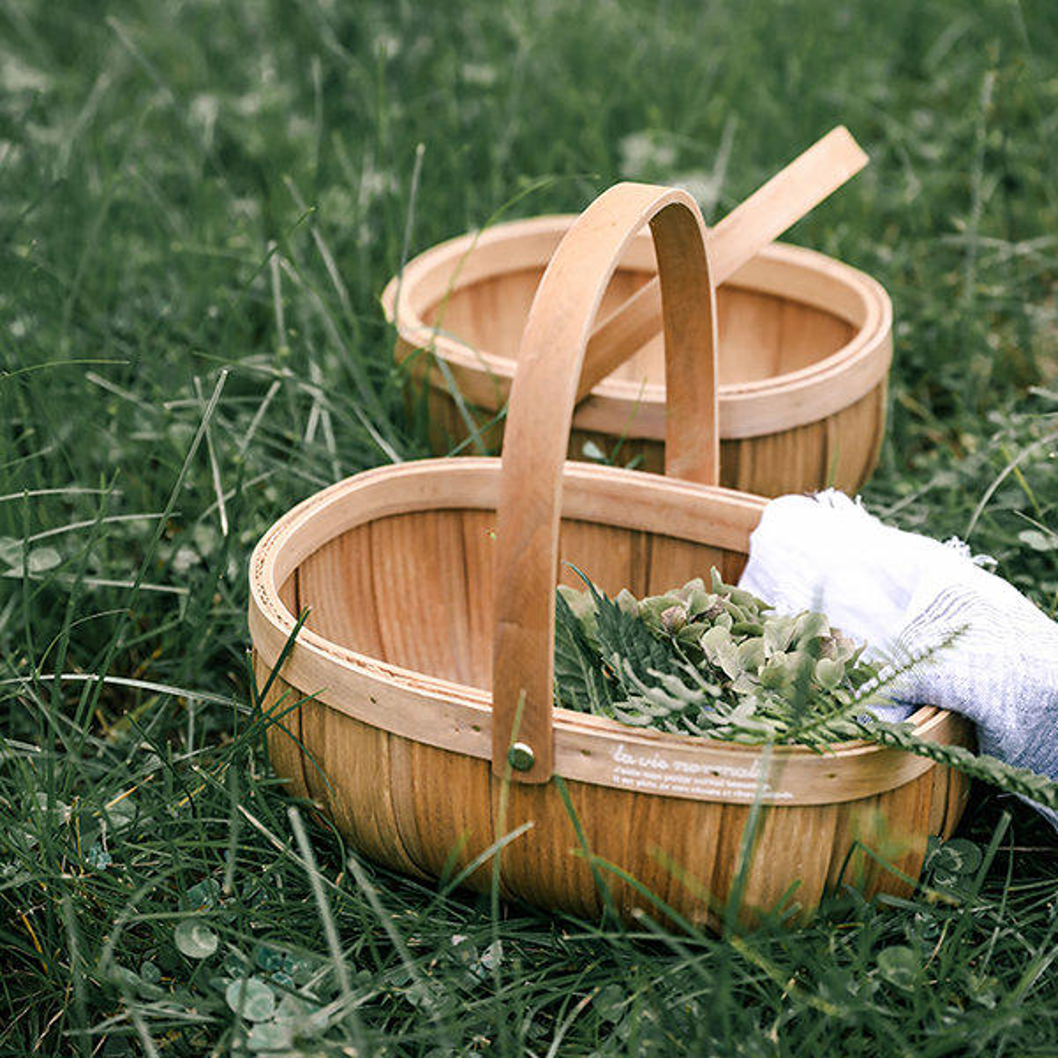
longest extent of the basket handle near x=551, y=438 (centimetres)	21.6
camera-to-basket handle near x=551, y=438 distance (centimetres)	71.7
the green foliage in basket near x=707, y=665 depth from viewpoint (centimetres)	79.4
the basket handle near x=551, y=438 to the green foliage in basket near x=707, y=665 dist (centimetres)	13.2
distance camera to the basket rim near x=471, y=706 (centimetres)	74.4
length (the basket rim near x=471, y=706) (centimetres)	26.6
